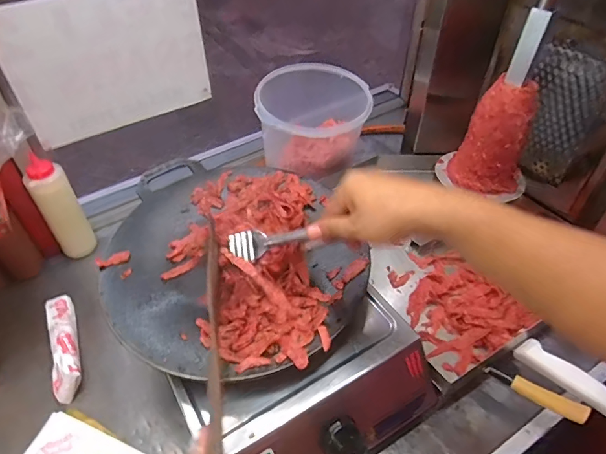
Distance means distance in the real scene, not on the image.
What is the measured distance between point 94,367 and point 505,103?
0.68 m

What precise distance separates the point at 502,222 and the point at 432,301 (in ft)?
1.02

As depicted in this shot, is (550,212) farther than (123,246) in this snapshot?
Yes

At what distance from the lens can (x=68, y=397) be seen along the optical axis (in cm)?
57.4

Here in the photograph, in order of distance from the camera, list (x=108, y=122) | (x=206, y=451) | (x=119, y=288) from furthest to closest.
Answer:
1. (x=108, y=122)
2. (x=119, y=288)
3. (x=206, y=451)

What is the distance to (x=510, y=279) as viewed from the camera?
14.60 inches

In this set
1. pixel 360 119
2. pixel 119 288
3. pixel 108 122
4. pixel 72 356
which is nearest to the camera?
pixel 119 288

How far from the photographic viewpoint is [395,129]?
1039 mm

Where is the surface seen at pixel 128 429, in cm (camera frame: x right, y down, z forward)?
(-23.0, 26.6, 55.0)

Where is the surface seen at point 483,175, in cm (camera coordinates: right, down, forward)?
(26.1, -7.4, 63.1)

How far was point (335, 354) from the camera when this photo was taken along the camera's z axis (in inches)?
20.07

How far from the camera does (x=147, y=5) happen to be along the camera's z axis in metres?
0.64

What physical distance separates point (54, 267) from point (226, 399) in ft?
1.60

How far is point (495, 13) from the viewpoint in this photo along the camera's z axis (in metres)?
0.72

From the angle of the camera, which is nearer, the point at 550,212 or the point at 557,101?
the point at 557,101

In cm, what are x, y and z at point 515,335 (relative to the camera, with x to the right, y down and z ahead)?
(28.8, 14.9, 59.7)

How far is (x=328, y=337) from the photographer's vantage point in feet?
1.52

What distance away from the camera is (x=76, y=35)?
60.8 cm

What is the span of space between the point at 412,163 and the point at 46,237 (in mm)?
693

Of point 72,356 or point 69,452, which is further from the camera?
point 72,356

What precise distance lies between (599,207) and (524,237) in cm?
42.5

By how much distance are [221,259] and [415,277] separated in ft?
1.09

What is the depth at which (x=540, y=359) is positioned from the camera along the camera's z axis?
1.882 feet
